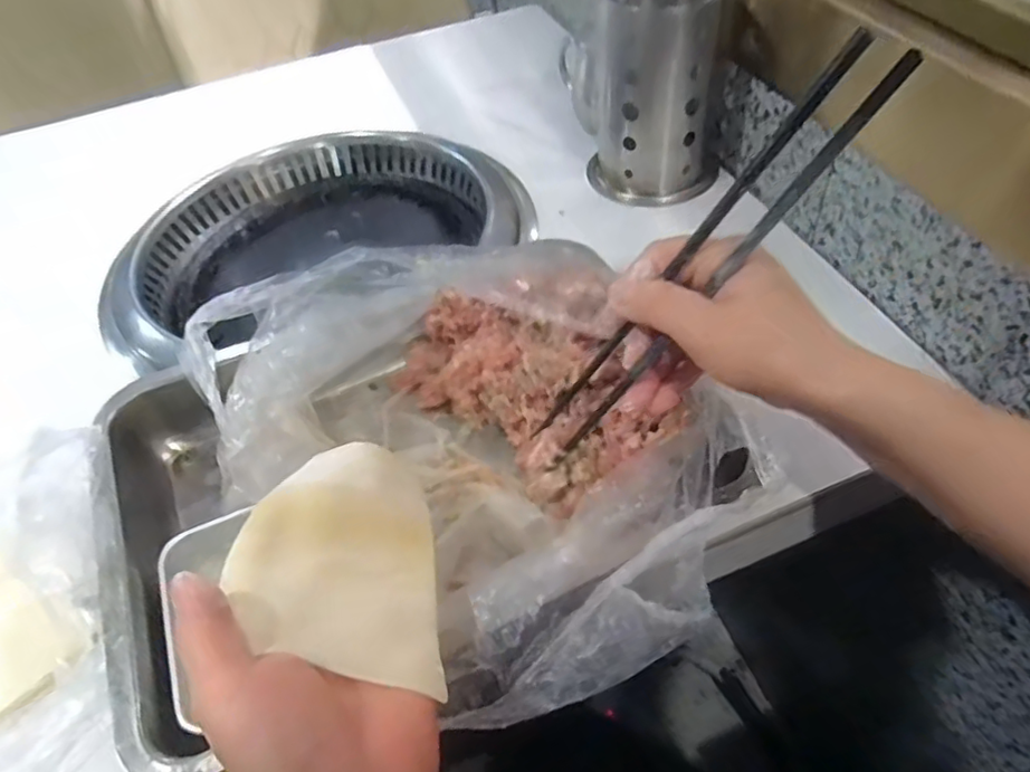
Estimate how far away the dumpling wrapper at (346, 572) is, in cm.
28.3
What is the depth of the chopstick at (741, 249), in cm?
30.6
